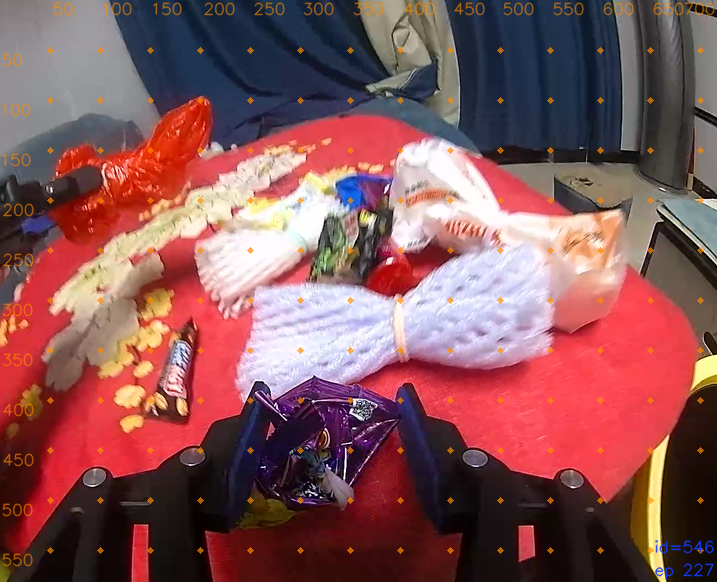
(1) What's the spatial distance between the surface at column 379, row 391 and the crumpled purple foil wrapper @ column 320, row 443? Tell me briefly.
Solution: 5 cm
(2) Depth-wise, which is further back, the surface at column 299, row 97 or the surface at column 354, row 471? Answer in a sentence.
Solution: I think the surface at column 299, row 97.
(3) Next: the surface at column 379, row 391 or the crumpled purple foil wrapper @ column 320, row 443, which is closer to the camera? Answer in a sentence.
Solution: The crumpled purple foil wrapper @ column 320, row 443 is in front.
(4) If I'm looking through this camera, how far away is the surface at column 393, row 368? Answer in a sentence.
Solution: It's roughly 16 cm from the lens.
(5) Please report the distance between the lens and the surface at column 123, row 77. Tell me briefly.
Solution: Approximately 122 cm.
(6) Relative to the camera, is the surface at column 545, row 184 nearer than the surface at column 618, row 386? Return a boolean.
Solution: False
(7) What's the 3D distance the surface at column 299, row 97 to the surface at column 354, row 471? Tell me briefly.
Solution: Somewhere around 165 cm.
